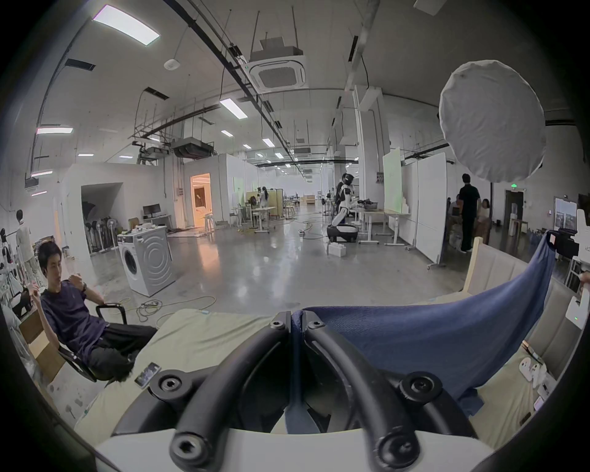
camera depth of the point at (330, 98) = 4.95 m
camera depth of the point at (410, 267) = 2.40 m
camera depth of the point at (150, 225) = 1.94 m
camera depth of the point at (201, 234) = 5.46 m
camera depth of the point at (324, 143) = 7.18 m
